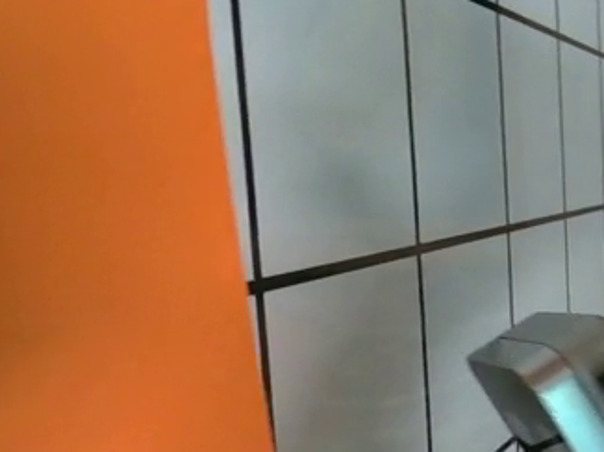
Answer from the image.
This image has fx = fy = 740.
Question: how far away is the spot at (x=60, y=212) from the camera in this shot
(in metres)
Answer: 0.13 m

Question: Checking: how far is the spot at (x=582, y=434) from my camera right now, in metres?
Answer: 0.16 m

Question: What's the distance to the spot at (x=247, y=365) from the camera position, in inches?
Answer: 7 in

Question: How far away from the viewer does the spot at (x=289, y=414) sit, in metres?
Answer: 0.20 m

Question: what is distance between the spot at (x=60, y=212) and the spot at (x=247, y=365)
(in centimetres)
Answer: 6 cm

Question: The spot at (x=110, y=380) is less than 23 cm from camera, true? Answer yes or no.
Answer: Yes

